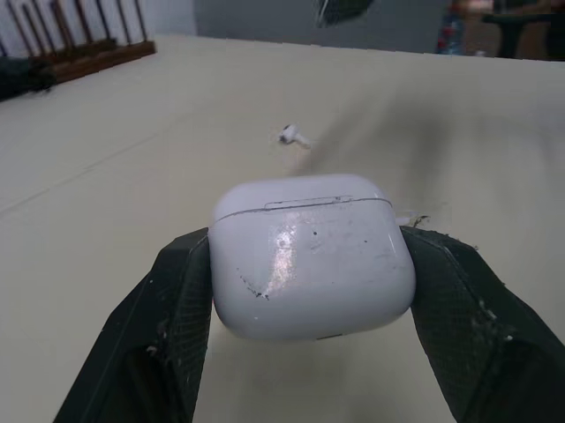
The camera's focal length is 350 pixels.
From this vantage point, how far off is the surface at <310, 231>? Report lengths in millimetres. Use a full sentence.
From the viewpoint of this photo, the surface at <310, 231> is 85 mm away.
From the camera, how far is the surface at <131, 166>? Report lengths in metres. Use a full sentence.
From the lens, the surface at <131, 166> is about 0.276 m away.
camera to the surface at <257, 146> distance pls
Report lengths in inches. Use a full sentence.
The estimated depth of the surface at <257, 146> from the camera is 11.3 in.
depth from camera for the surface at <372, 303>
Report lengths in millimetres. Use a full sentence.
Along the camera's viewing axis, the surface at <372, 303> is 77 mm out.
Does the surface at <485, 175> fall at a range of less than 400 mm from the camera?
Yep
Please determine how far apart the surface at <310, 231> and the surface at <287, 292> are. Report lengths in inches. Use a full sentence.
The segment joining the surface at <310, 231> and the surface at <287, 292> has a length of 0.7 in.
